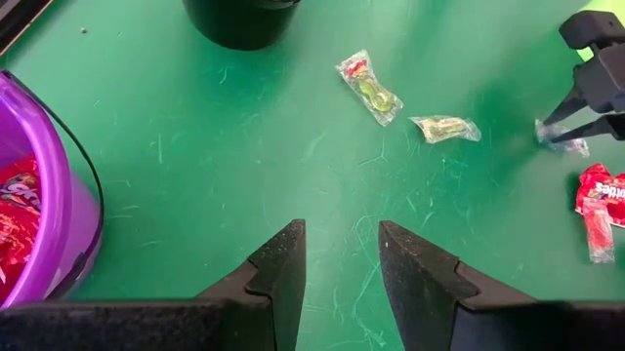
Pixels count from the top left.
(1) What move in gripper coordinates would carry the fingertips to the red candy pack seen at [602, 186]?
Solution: right 13.1 inches, down 3.2 inches, forward 10.0 inches
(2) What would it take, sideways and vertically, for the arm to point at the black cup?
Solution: left 2.9 inches, up 3.5 inches
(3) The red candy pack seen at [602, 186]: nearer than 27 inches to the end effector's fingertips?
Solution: yes
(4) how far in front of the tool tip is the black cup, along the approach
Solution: 8.2 inches
